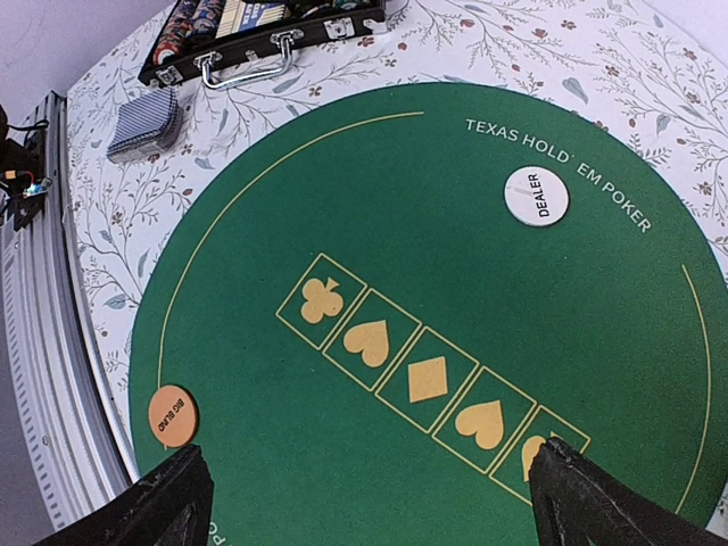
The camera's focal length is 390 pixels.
In a pixel editor, which arrow, right or left, would you hold to drag a marker placed on the orange disc seen at (173,415) over to the white dealer disc seen at (537,196)?
right
Sweeping your gaze from the left side of the picture, which of the white dealer disc seen at (537,196) or the orange disc seen at (173,415) would you notice earlier?
the orange disc
Trimming the picture strip by strip from its bottom, does the white dealer disc seen at (537,196) survive longer than the orange disc seen at (173,415)?
yes
